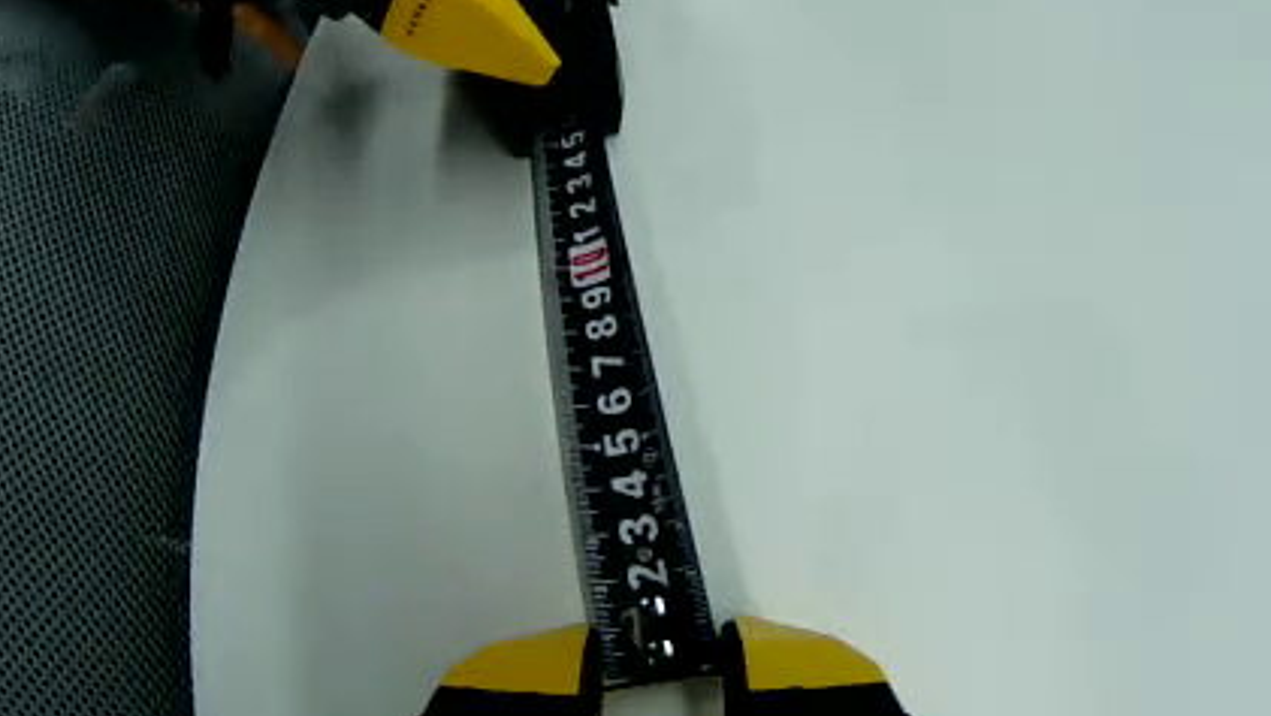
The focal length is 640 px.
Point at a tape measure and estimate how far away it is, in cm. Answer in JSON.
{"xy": [653, 626], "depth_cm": 11.4}
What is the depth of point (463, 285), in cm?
18.2
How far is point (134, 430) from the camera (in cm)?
16.5
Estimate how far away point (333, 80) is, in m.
0.26
